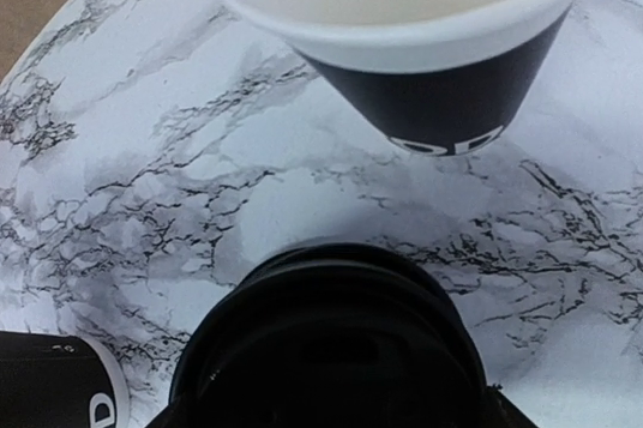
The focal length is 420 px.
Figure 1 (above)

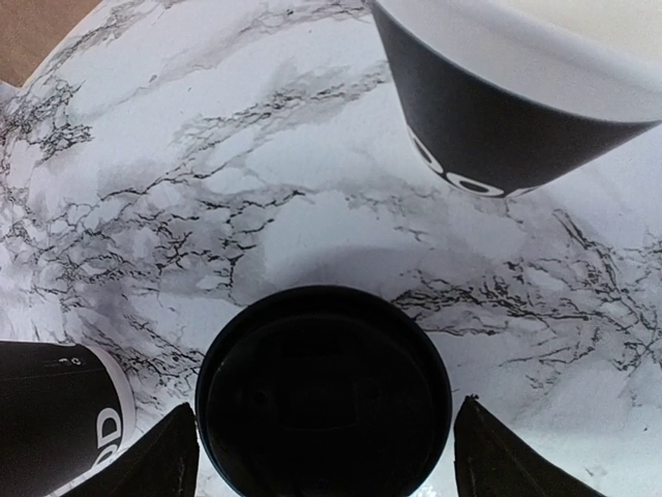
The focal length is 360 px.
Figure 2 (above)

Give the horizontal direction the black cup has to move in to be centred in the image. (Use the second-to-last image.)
Right
